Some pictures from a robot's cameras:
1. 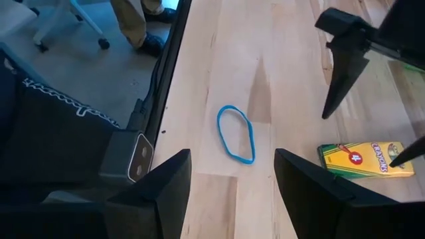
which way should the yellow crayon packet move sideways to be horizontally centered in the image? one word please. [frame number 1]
left

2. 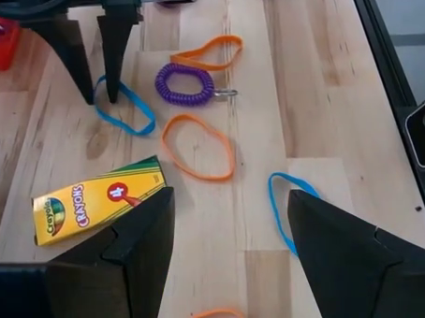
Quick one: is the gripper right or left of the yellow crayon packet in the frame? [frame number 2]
right

